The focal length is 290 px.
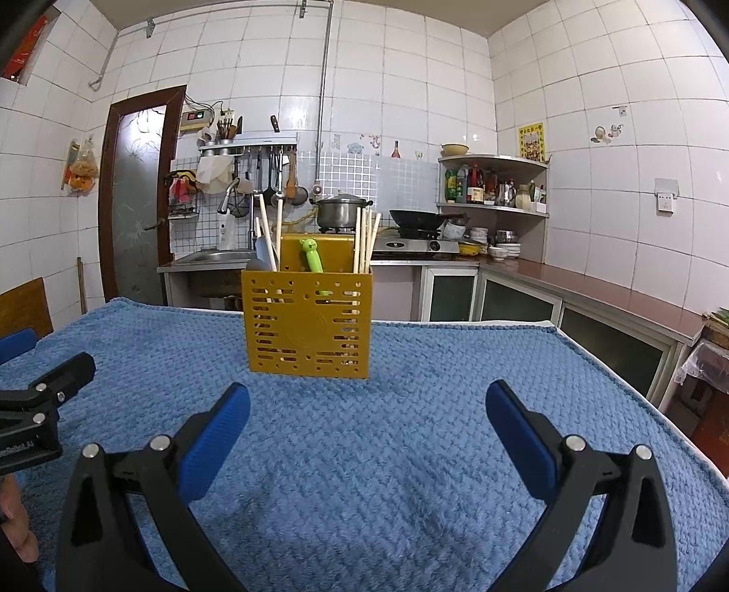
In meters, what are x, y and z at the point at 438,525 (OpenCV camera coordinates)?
(0.051, 0.159, 0.147)

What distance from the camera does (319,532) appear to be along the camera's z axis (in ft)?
0.467

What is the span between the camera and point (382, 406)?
0.292 meters

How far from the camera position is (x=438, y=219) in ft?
4.654

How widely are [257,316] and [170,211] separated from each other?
1468mm

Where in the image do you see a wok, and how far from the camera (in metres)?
(419, 218), 1.436 metres

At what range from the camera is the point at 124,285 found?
1.485 m

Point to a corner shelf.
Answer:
(494, 183)

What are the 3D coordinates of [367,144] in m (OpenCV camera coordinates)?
(0.018, -0.962, 1.646)

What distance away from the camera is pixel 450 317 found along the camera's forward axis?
1435 millimetres

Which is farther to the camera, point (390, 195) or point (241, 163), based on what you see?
point (390, 195)

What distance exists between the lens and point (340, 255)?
381 millimetres

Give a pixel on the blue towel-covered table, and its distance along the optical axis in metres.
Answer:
(403,430), 0.253 metres

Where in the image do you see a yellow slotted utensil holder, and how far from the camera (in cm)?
(307, 323), 32.5 cm

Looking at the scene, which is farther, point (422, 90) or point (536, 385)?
point (422, 90)

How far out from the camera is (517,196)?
4.921 ft

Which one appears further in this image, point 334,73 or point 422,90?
point 422,90

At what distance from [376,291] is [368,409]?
106.8cm

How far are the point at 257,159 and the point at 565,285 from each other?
1.656 m

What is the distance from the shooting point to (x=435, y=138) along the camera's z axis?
5.721ft

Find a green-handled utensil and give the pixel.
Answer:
(311,260)

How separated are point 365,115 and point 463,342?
168.6 centimetres
